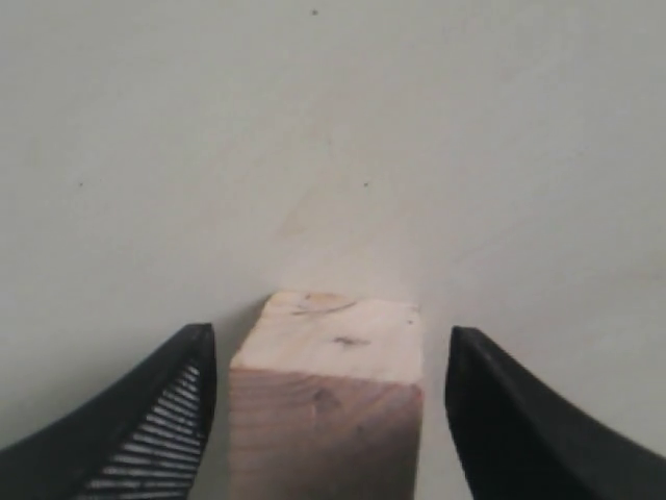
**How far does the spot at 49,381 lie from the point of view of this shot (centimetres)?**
15.3 centimetres

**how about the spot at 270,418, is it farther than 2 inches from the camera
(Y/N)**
Y

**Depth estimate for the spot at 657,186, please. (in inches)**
4.8 inches

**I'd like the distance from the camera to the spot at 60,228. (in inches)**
5.6 inches

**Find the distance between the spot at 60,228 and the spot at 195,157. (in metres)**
0.044 metres

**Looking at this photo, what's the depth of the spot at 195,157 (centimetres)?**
13.3 centimetres

